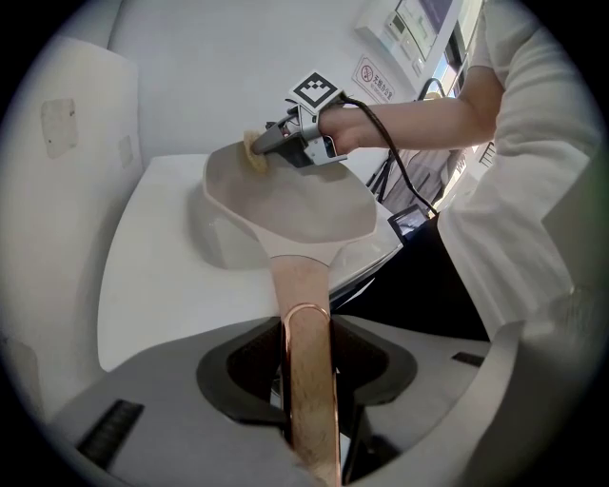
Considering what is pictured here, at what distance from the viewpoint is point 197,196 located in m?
0.198

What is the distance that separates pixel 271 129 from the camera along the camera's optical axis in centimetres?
21.1

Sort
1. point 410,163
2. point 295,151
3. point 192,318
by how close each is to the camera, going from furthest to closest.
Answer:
point 410,163
point 295,151
point 192,318

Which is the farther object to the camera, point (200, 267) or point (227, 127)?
point (227, 127)

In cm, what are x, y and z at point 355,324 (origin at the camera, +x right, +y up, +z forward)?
(3.0, -4.7, 7.5)

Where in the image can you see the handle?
(307, 323)

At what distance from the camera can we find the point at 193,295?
0.120 metres

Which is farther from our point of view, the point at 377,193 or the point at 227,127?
the point at 377,193

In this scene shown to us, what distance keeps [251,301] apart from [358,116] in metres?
0.295

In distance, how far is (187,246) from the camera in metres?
0.146

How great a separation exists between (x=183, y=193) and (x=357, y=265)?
32.8 centimetres

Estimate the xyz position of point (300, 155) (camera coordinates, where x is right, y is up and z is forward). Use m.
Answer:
(-0.010, 0.183, 0.263)

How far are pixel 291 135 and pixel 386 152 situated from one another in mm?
696

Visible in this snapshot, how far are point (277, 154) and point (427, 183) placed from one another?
3.144 feet

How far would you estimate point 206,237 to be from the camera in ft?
0.566

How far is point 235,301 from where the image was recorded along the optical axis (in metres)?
0.135

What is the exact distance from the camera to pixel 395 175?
2.649 feet

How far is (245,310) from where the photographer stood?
0.440 ft
